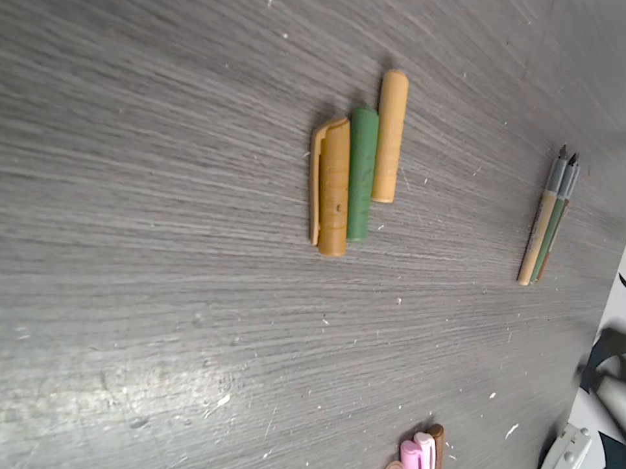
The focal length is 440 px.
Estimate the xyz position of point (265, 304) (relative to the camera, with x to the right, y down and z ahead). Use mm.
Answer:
(-20, 30, 200)

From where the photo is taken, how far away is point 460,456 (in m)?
0.400

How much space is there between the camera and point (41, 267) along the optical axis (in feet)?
0.468

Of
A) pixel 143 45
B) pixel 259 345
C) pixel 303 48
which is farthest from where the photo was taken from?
pixel 259 345

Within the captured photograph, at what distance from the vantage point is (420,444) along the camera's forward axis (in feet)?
1.029

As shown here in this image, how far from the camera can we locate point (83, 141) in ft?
0.466

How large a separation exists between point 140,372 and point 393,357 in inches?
6.40

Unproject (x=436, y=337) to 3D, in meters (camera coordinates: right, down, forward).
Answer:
(0.093, 0.072, 0.310)

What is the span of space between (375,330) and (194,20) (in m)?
0.178

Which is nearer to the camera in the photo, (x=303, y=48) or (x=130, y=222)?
(x=130, y=222)

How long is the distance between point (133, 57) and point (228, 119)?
0.117ft

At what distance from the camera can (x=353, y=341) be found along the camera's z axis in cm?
24.8

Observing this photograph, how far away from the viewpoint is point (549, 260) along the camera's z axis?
16.88 inches

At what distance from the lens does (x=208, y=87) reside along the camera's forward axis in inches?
6.37

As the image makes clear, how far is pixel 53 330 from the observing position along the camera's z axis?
0.149m

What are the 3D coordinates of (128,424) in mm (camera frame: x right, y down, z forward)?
(-69, 68, 172)

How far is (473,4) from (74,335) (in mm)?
248

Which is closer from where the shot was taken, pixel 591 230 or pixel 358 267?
pixel 358 267

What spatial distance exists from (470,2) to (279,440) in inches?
9.82

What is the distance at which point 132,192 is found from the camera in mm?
154

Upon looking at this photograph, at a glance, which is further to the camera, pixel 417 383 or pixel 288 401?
pixel 417 383

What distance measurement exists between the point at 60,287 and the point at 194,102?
71mm

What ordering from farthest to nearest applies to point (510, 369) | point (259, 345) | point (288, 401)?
1. point (510, 369)
2. point (288, 401)
3. point (259, 345)
